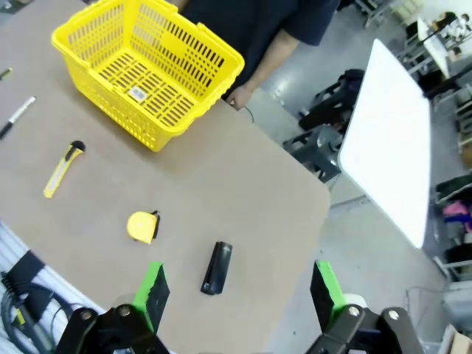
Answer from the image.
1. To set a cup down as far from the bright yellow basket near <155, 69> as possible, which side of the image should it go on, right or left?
right
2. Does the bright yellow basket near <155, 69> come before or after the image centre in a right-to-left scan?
after
